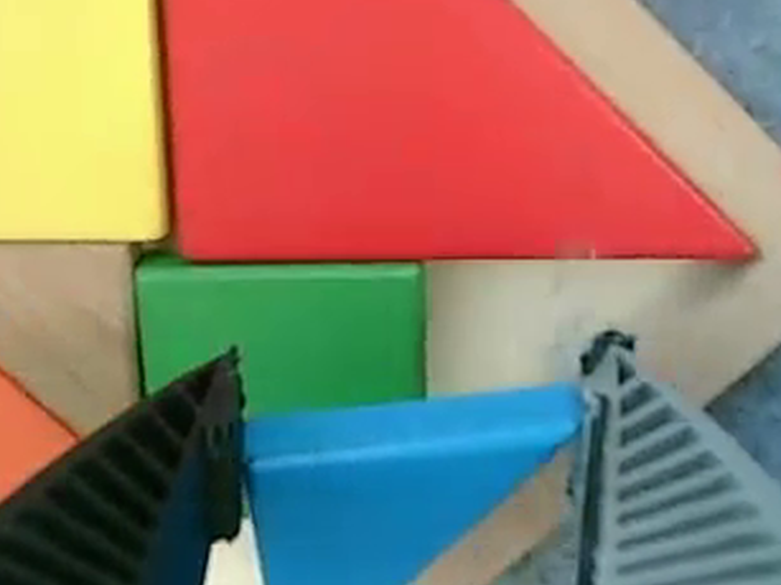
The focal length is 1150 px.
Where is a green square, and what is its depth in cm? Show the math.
Position in the image: (278, 334)
Edges: (139, 333), (424, 342)
Apparent size = sqrt((424 - 139)^2 + (342 - 333)^2) = 285 px
Real size ≈ 3.5 cm
Depth = focal length * real size / apparent size = 1150 * 3.5 / 285 = 14.1 cm
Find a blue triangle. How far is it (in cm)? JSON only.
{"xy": [375, 487], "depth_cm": 12.3}
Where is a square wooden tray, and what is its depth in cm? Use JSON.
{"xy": [639, 80], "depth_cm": 13.1}
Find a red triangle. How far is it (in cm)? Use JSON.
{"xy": [359, 41], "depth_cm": 13.2}
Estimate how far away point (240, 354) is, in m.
0.143
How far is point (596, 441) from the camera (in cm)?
11.0
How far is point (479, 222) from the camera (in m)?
0.137
